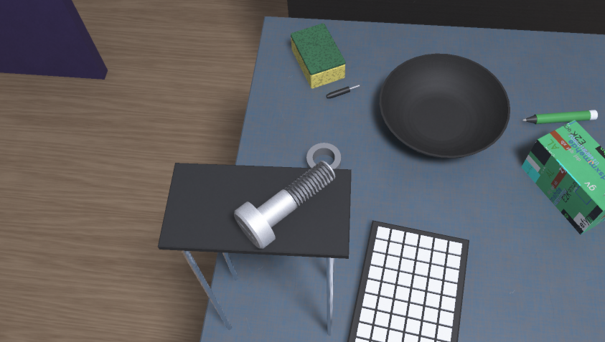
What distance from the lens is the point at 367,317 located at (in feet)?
2.319

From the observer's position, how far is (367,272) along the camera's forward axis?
2.426 ft

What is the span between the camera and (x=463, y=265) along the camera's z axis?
0.738 meters

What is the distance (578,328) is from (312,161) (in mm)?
403

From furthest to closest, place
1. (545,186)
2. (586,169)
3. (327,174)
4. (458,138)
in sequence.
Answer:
1. (458,138)
2. (545,186)
3. (586,169)
4. (327,174)

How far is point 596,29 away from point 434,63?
2.093 ft

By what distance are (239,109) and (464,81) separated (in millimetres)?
1137

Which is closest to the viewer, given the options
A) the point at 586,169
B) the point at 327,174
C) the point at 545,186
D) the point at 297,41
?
the point at 327,174

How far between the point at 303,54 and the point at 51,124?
132.7 cm

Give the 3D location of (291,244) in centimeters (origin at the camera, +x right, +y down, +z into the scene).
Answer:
(-0.9, 6.0, 47.1)

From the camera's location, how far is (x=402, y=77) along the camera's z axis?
87.7 cm

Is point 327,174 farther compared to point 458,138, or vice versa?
point 458,138

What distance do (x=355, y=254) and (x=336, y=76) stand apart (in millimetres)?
295

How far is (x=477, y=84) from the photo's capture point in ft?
2.856

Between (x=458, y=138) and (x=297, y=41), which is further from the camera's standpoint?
(x=297, y=41)

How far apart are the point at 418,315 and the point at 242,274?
0.232 metres

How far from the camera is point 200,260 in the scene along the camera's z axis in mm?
1654

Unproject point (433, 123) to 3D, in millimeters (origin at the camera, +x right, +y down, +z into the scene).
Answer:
(198, -71, 862)

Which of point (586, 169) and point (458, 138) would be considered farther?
point (458, 138)

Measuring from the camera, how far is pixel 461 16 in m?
1.306

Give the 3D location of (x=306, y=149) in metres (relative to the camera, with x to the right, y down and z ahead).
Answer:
(0.005, -0.032, 0.853)

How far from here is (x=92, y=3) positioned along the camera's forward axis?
2197mm

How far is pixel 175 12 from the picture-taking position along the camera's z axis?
2.155m
